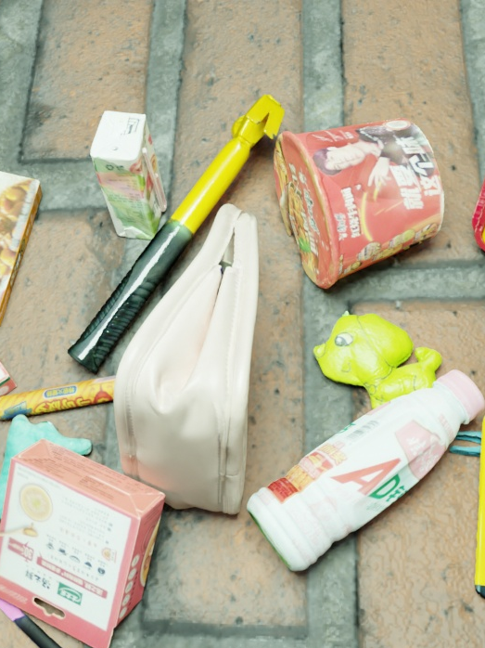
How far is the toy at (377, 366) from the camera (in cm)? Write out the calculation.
Opposite edges: (334, 323), (430, 386)
Real span: about 9.6 cm
Apparent span = sqrt((430 - 334)^2 + (386 - 323)^2) = 115 px
Focal length: about 850 px
Distance = focal length * real span / apparent span = 850 * 9.6 / 115 = 71.0 cm
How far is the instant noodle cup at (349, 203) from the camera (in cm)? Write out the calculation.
Opposite edges: (278, 202), (444, 202)
Real span: about 14.2 cm
Apparent span = 444 - 278 = 166 px
Distance = focal length * real span / apparent span = 850 * 14.2 / 166 = 72.7 cm
